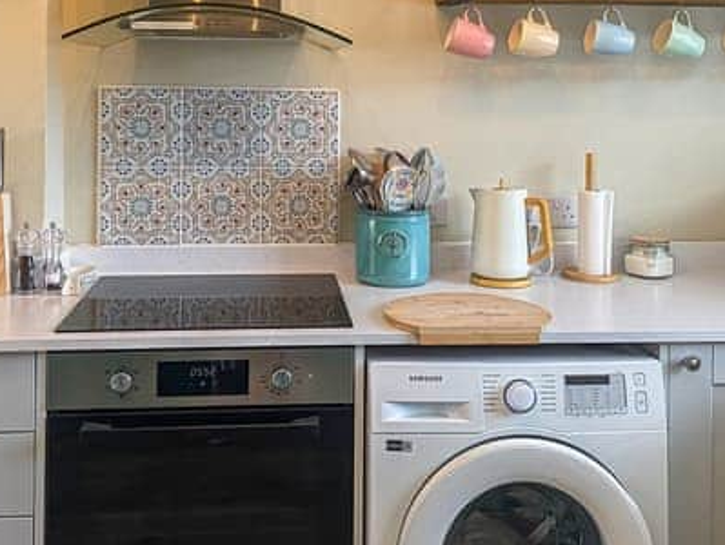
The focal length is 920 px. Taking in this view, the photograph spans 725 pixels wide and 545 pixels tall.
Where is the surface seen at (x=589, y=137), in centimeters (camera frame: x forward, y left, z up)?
(256, -63, 38)

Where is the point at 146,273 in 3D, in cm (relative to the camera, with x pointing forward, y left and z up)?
(244, 58, 0)

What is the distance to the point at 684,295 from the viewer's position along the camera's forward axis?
2267 mm

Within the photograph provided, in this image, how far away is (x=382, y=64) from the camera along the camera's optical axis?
248 cm

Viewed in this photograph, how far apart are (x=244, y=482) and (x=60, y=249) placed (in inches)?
31.6

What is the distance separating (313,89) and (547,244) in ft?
2.44

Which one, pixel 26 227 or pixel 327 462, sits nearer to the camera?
pixel 327 462

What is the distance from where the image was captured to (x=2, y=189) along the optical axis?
2194 mm

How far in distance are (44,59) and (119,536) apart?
1141 mm

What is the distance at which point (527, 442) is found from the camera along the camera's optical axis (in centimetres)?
181

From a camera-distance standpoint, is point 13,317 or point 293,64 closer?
point 13,317

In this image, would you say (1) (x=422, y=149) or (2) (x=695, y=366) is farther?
(1) (x=422, y=149)

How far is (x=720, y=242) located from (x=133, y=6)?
1733 mm

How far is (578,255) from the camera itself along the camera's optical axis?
96.3 inches

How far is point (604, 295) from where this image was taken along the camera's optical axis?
2.26 meters

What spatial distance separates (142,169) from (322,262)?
0.54 metres

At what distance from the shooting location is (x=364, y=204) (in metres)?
2.32

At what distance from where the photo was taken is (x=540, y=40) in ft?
7.79

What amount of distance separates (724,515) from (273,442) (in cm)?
95

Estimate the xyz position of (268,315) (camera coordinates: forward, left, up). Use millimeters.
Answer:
(1961, 201, -90)

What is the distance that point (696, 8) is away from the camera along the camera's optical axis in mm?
2525
